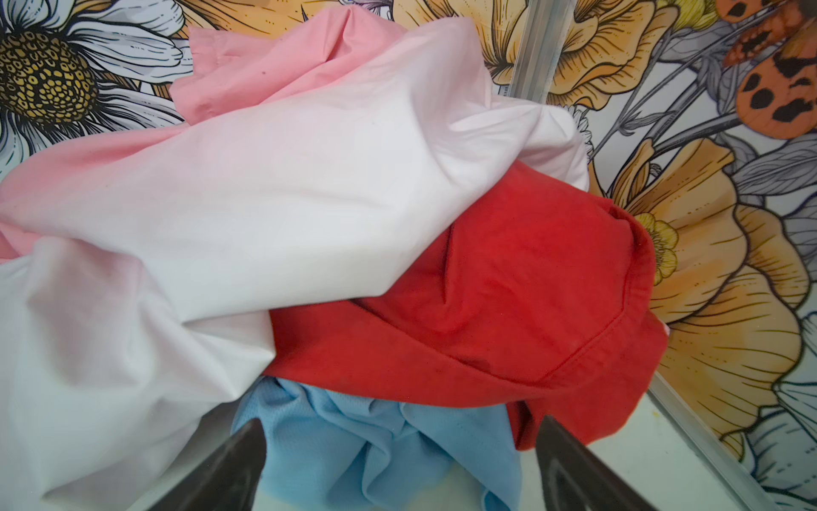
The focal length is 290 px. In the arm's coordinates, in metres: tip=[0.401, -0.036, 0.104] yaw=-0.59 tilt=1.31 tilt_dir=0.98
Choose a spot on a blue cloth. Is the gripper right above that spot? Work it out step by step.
Blue cloth: pixel (355, 453)
Where the gripper would land: (394, 492)
Offset right in the picture: about -0.019 m
Offset up in the picture: about 0.012 m
Picture right, in the arm's axes = (cos(yaw), sin(yaw)) = (cos(-0.59), sin(-0.59)) = (0.831, -0.556)
Picture up, in the arm's axes = (-sin(yaw), cos(yaw)) = (0.556, 0.831)
Move = offset right * picture right + offset up * picture up = -0.019 * (0.831, -0.556) + 0.012 * (0.556, 0.831) = (-0.009, 0.021) m
New position = tip + move = (0.401, -0.036) + (-0.009, 0.021) = (0.392, -0.015) m
Distance to move = sqrt((-0.009)^2 + 0.021^2) = 0.023 m
Lined up (within 0.02 m)? 0.023 >= 0.02, so no
